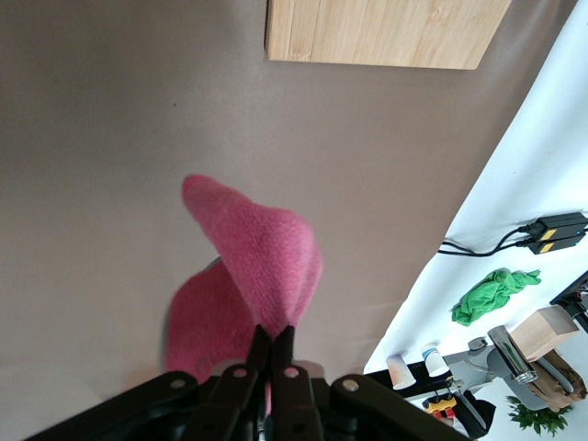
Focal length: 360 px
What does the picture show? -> A black gripper holds a pink fuzzy cloth item over a brownish surface, with a wooden block at the top and assorted items on a white surface to the right.
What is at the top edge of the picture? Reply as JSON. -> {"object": "light wooden block or board"}
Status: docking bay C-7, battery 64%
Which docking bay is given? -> The docking bay is C-7.
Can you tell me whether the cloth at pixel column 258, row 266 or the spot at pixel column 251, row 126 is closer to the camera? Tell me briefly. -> The cloth at pixel column 258, row 266 is in front.
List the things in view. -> Black gripper, pink fabric item, wooden board, green cloth, black adapters with cables, cups, plant
